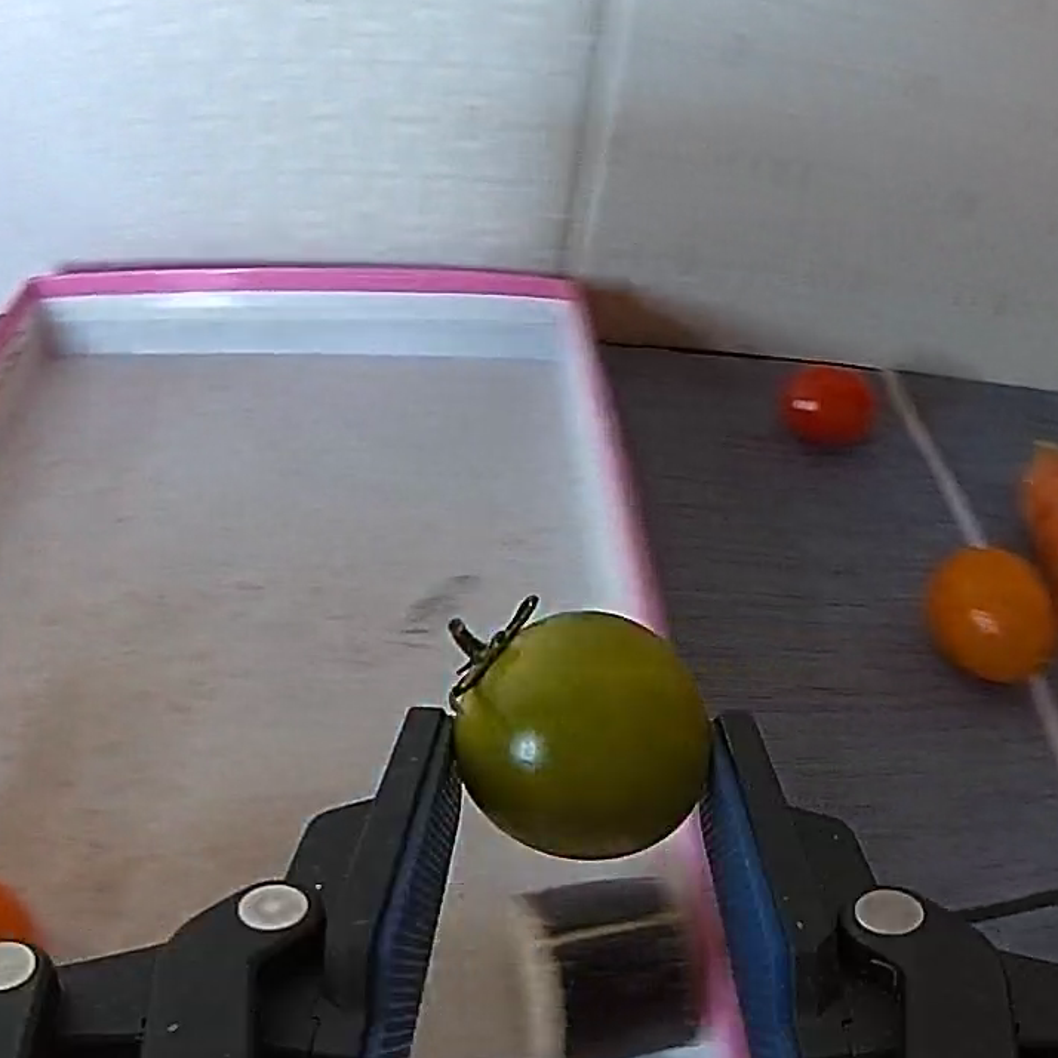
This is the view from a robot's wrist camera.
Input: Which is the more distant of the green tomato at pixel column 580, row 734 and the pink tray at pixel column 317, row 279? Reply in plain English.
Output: The pink tray, it's more distant.
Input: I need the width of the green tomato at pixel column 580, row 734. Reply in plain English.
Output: Close to 3.1 centimetres.
